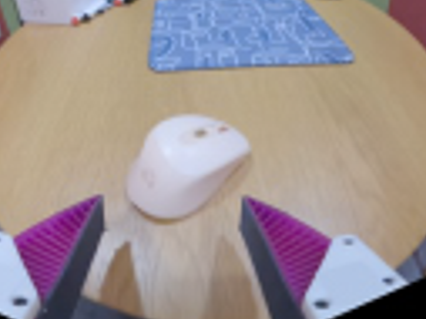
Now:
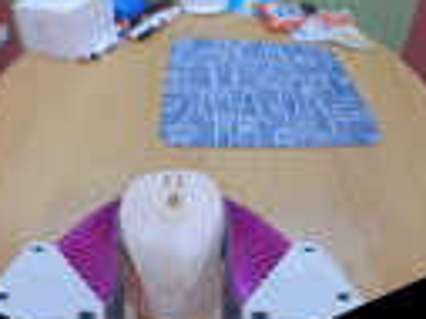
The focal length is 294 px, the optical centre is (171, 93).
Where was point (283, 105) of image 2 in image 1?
[257, 37]
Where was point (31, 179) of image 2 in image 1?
[34, 112]
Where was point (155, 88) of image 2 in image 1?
[142, 35]
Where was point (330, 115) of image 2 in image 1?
[303, 43]
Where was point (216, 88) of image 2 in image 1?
[196, 29]
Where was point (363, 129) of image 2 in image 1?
[336, 51]
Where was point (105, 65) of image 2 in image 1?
[96, 24]
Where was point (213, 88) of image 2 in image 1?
[193, 29]
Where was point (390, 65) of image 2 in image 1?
[362, 8]
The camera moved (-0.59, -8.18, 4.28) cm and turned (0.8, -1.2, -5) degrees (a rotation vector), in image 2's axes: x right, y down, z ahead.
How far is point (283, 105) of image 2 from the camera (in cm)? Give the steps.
Match in image 1: (257, 37)
Lens distortion: too large to triangulate
Estimated depth ~ 37.7 cm
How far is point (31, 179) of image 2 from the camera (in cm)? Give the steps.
Match in image 1: (34, 112)
Lens distortion: too large to triangulate
Estimated depth ~ 28.8 cm
